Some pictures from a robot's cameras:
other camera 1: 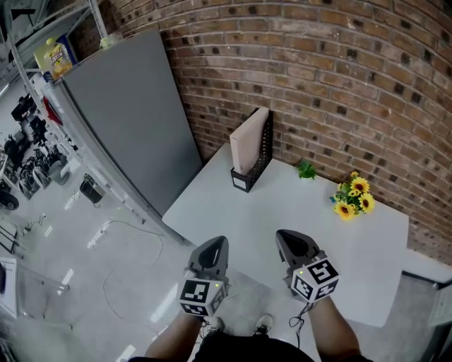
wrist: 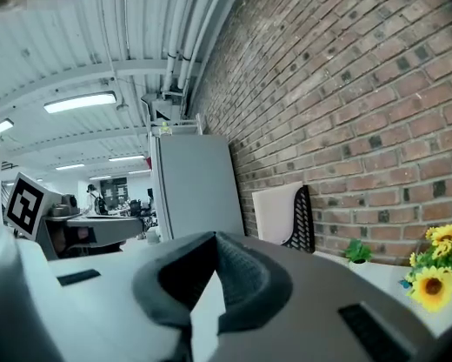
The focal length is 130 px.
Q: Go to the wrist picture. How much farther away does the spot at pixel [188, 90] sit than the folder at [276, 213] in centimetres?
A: approximately 138.6 cm
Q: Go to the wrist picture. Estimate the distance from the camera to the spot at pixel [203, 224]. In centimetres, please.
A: approximately 80.7 cm
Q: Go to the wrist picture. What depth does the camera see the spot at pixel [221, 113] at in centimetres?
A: approximately 109.1 cm
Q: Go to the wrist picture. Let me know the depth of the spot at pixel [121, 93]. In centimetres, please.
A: approximately 138.9 cm
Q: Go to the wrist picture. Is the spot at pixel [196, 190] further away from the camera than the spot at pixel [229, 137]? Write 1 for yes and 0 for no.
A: 0
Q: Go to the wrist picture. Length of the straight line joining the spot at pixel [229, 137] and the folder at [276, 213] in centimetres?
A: approximately 76.0 cm
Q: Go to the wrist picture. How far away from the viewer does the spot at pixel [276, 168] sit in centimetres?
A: approximately 68.0 cm
